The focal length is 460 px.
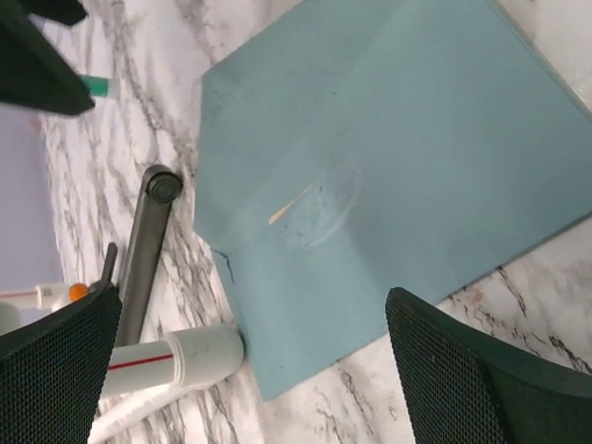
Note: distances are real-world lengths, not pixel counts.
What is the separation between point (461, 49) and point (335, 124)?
0.224 ft

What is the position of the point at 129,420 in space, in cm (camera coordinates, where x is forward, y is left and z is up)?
(39.3, 14.9, -17.8)

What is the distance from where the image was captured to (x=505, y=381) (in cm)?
8.0

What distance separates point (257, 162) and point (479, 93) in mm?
140

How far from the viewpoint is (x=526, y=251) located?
6.26 inches

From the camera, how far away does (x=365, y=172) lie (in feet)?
0.70

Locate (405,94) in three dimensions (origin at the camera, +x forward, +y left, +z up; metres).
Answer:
(0.196, -0.046, 0.053)

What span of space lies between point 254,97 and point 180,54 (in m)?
0.12

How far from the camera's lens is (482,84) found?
17.1 centimetres

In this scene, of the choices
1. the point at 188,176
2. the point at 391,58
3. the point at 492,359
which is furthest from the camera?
the point at 188,176

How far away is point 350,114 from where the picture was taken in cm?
22.0

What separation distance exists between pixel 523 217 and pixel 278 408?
0.18 m

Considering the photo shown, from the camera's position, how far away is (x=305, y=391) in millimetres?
246

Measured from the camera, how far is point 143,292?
399 mm

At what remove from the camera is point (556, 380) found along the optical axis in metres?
0.08

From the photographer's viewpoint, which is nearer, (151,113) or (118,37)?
(151,113)

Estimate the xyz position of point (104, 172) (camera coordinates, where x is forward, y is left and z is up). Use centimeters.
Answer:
(50.1, 21.5, 5.5)

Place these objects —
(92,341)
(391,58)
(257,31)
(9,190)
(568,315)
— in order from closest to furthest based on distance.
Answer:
1. (92,341)
2. (568,315)
3. (391,58)
4. (257,31)
5. (9,190)

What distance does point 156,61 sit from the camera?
0.39m

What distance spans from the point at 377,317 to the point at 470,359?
4.56 inches

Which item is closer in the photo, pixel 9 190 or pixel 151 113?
pixel 151 113

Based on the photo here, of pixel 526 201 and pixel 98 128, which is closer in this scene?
pixel 526 201

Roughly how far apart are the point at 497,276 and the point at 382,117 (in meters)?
0.08
